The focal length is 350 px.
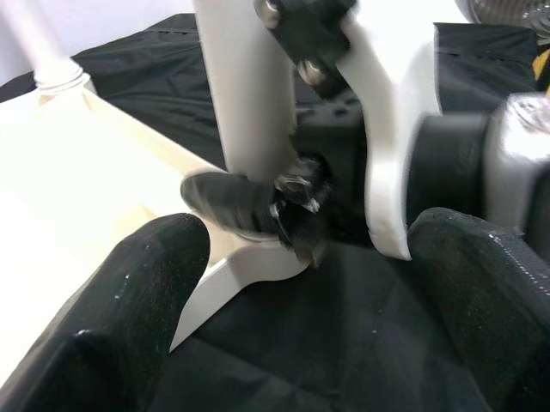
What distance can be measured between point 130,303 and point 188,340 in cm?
12.3

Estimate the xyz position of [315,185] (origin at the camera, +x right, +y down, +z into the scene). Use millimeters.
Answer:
(12, -6, 111)

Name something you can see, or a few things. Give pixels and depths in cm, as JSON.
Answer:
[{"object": "leg", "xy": [244, 94], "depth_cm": 12.9}]

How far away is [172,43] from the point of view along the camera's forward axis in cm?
46.4

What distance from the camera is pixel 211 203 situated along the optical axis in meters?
0.13

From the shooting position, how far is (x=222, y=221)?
0.435 ft

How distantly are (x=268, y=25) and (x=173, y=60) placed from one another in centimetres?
38.1

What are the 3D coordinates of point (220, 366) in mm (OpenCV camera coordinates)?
(-26, 75, 162)

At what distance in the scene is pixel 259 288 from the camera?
18.9 centimetres

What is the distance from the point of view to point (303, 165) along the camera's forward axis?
11.5cm

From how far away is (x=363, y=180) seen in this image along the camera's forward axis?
10.6 centimetres

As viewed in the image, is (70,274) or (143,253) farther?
(70,274)

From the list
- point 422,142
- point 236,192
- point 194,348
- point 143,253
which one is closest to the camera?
point 143,253

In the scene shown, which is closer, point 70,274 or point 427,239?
point 427,239

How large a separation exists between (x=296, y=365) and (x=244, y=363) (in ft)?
0.08

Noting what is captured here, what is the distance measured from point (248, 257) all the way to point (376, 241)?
0.270 feet

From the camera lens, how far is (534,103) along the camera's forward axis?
0.09 metres

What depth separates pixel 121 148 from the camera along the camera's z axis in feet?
0.91
